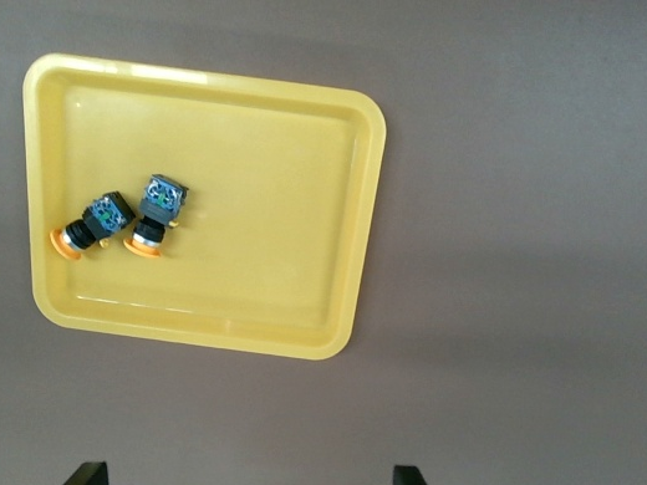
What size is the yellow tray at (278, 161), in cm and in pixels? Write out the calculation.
Physical size ~ 33.2 cm
Edges: (28, 186), (369, 229)
Size in the image = sqrt((369 - 28)**2 + (229 - 186)**2) = 344 px
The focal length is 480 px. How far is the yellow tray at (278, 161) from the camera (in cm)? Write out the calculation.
Distance from the camera = focal length * physical size / size in the image = 480 * 33.2 / 344 = 46.3 cm
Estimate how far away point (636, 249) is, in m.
0.484
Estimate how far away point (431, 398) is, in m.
0.547
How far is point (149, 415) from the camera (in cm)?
57.1
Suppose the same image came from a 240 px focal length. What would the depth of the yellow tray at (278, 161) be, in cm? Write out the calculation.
Distance from the camera = focal length * physical size / size in the image = 240 * 33.2 / 344 = 23.2 cm
